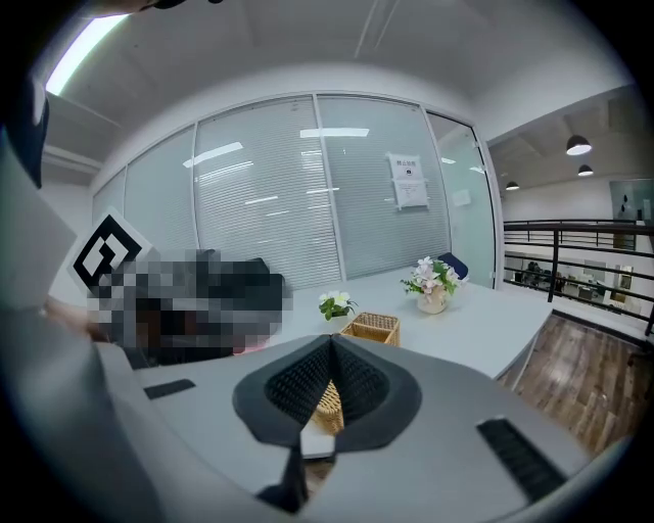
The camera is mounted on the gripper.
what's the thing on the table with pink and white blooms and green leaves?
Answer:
a pot of flowers
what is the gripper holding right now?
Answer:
nothing that i can see
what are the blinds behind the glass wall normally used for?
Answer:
they're used to block light and give people privacy.
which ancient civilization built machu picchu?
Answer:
the inca
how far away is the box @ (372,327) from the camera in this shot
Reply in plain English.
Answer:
Maybe 378 mm.
